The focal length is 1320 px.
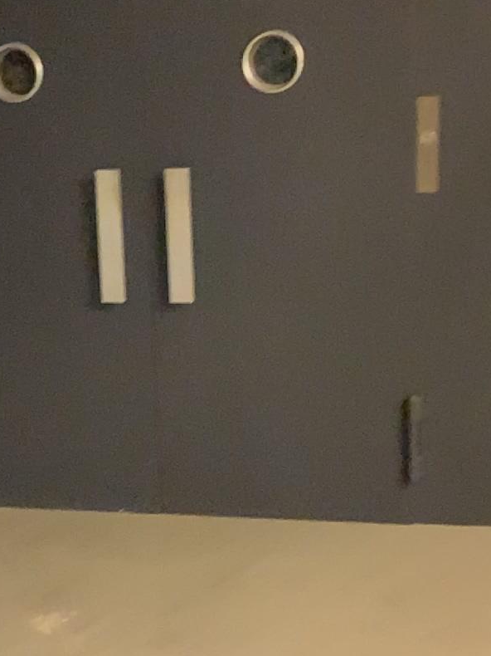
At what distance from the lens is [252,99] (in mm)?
4310

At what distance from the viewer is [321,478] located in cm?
454

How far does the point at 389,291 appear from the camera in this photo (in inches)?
171

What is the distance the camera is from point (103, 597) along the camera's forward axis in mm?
3953

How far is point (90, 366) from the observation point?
4596 mm

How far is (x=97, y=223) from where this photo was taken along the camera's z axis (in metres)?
4.46

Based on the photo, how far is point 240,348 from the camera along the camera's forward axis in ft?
14.7

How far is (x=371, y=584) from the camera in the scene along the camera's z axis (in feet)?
13.2

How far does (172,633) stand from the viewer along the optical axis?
12.1ft
